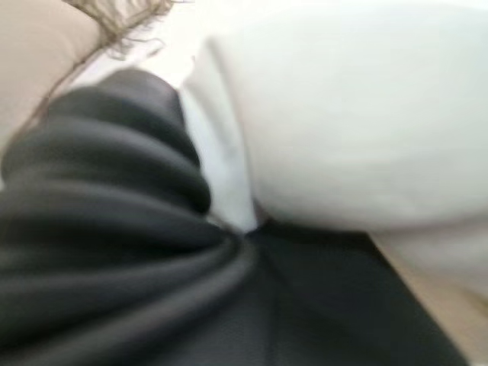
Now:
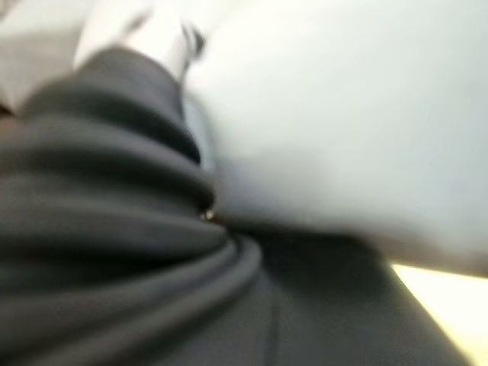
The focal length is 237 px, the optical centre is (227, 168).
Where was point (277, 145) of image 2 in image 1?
out of view
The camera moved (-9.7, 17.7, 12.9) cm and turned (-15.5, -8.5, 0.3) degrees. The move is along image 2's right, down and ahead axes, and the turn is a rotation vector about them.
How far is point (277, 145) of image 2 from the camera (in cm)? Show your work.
Same point in image 1: out of view, so can't triangulate
Depth ≈ 9.0 cm
